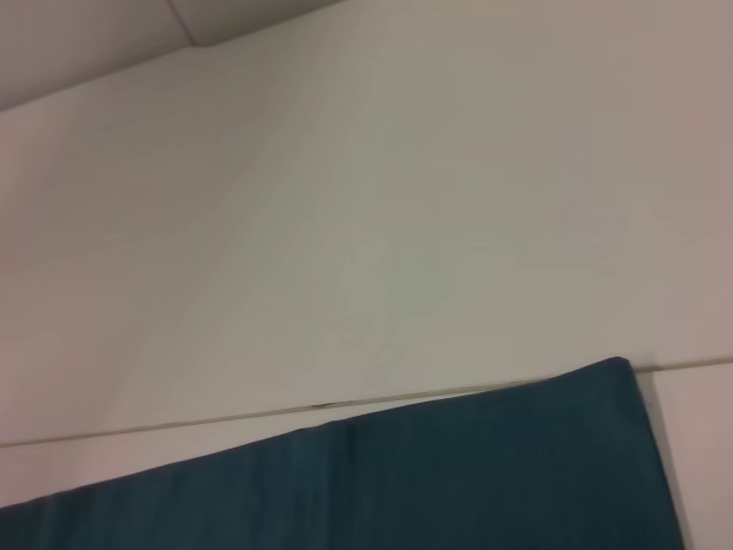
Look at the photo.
- Please determine how far apart the point at (281, 167) and the shirt at (460, 486) are. I need it in mm.
- ~374 mm.
- How much farther than the point at (117, 468) is the point at (19, 220) from the camera? I need it in mm.
- ~333 mm.
- Can you see whether the point at (364, 403) or the shirt at (460, 486) is farther from the camera?
- The point at (364, 403).
- How far is the point at (19, 220) away from the point at (441, 148)? I need it in mm.
- ~496 mm.
